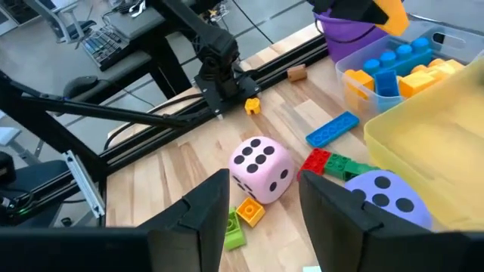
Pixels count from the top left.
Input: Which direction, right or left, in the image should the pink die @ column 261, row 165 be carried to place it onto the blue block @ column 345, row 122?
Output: right
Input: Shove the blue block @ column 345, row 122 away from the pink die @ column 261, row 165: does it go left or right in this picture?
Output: right
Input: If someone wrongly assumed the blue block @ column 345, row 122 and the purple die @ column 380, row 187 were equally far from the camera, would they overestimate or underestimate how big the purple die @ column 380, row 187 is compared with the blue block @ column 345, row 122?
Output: overestimate
